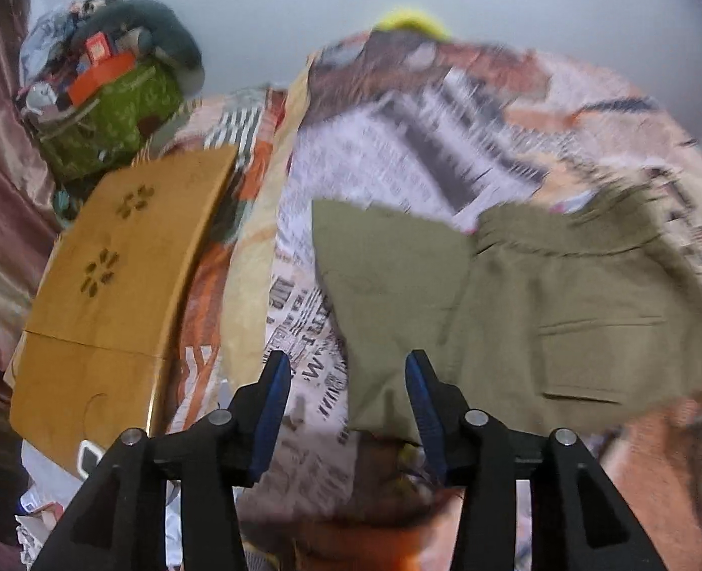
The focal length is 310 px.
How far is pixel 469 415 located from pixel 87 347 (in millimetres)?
385

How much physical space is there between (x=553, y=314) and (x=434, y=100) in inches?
12.37

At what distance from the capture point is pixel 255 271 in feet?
0.873

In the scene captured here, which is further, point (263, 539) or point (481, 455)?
point (263, 539)

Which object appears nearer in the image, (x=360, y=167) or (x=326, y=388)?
(x=326, y=388)

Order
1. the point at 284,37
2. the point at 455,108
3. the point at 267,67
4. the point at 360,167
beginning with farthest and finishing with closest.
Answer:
the point at 267,67
the point at 284,37
the point at 455,108
the point at 360,167

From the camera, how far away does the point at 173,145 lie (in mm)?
505

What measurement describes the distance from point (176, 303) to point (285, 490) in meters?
0.224

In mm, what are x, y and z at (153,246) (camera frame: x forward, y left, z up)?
(328, 246, 48)

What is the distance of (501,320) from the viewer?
0.177 metres

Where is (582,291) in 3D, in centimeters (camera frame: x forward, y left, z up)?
(17.2, -16.0, -0.5)

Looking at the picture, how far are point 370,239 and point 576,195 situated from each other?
0.241 metres

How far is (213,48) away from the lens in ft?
2.934

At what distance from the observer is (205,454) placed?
0.061 meters

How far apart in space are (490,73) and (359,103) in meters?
0.220

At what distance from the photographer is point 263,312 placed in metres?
0.237

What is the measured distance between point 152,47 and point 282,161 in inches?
42.23

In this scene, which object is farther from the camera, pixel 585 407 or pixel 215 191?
pixel 215 191

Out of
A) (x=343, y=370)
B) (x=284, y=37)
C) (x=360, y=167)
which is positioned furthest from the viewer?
(x=284, y=37)

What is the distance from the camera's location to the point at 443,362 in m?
0.173

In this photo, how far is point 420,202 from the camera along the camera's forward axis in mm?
299

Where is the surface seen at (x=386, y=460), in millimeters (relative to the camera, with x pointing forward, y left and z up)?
(172, -23, -110)

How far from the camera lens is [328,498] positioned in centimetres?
14.4
